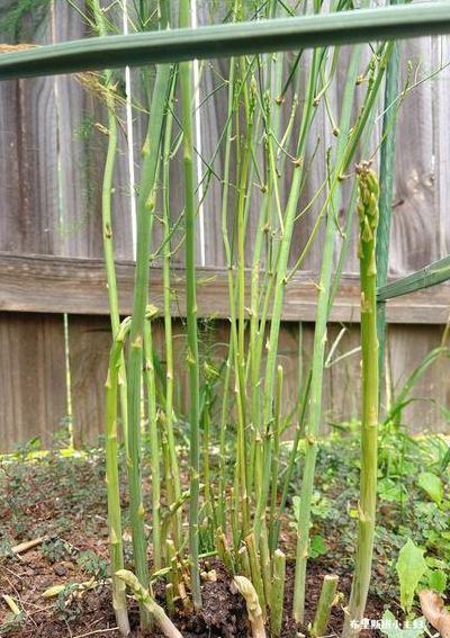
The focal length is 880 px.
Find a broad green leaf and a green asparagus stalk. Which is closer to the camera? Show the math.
Broad green leaf: pixel (410, 572), depth ≈ 67.6 cm
Green asparagus stalk: pixel (141, 317), depth ≈ 55.3 cm
Depths: 55.3 < 67.6
Closer to the camera: green asparagus stalk
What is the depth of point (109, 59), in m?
0.382
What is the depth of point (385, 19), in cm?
37.2
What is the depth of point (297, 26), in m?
0.372
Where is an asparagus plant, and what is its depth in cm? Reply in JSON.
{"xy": [115, 478], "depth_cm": 60.7}
